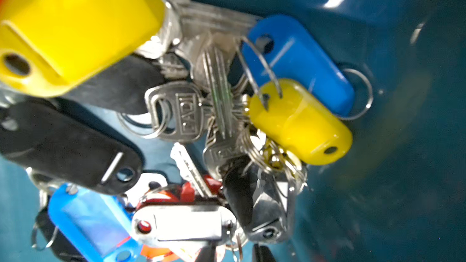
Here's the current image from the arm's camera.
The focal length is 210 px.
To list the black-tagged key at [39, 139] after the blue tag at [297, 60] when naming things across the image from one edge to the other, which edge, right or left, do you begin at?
Right
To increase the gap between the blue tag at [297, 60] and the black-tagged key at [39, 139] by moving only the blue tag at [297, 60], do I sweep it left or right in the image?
Right
